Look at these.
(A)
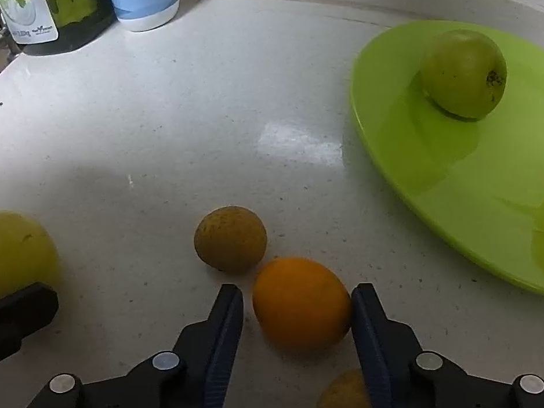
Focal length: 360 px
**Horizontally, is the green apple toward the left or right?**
right

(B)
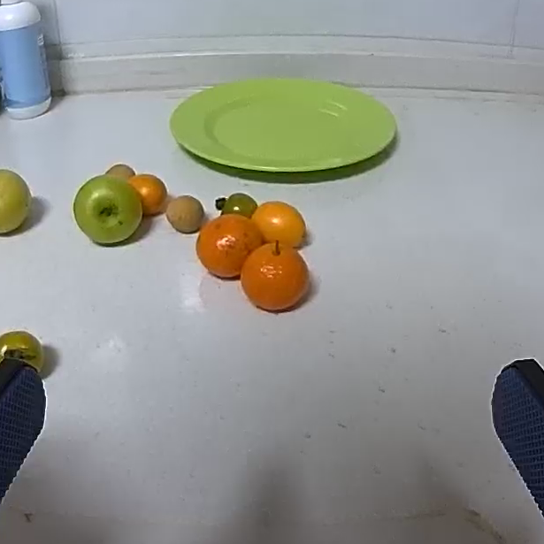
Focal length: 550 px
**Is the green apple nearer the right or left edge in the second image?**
left

